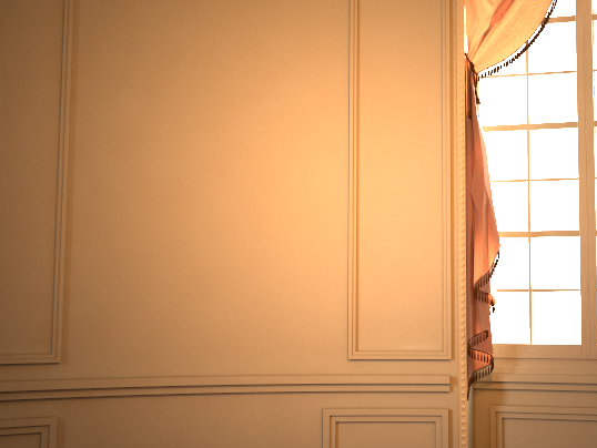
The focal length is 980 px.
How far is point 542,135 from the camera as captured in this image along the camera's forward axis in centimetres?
557

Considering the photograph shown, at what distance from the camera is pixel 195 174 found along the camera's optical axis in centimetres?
535

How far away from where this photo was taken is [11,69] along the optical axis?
4.99m

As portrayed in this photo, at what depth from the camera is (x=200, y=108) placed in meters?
5.39

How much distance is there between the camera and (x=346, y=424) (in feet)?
17.6

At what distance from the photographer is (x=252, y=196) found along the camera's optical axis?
5414 mm

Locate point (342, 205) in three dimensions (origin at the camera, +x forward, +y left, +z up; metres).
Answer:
(5.47, -0.25, 0.10)

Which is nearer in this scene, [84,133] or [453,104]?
[84,133]

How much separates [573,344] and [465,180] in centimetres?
109

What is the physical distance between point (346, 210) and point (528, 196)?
3.47ft

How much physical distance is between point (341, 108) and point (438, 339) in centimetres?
140

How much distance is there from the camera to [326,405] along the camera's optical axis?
537 centimetres

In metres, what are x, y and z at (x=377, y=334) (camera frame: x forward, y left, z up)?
(5.41, -0.44, -0.61)

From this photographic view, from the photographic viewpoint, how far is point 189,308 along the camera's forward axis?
5282 mm

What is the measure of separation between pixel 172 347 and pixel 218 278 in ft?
1.42

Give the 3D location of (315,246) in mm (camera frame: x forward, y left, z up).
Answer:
(5439, -97, -125)

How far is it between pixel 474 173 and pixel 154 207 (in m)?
1.73

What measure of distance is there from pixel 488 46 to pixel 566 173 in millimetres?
848

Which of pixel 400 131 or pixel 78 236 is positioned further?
pixel 400 131

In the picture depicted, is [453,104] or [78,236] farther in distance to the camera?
[453,104]

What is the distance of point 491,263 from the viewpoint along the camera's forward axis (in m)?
5.23
